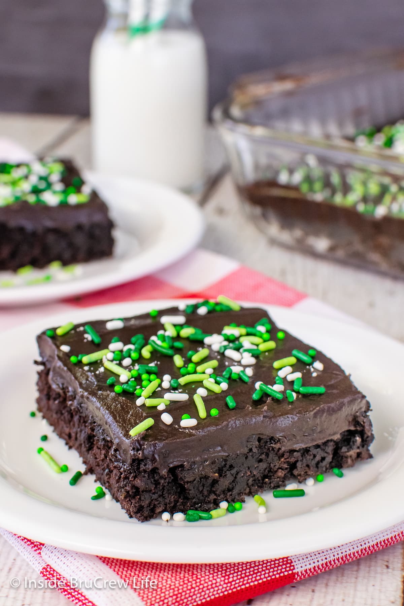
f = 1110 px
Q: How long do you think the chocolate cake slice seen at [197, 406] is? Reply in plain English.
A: The estimated length of the chocolate cake slice seen at [197, 406] is 8.5 cm.
